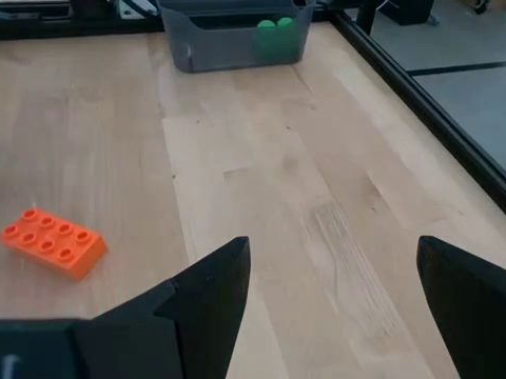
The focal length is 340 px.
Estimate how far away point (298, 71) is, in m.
0.46
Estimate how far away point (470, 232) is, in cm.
31.1
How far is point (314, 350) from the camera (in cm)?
23.1
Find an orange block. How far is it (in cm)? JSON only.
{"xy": [41, 236], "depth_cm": 24.3}
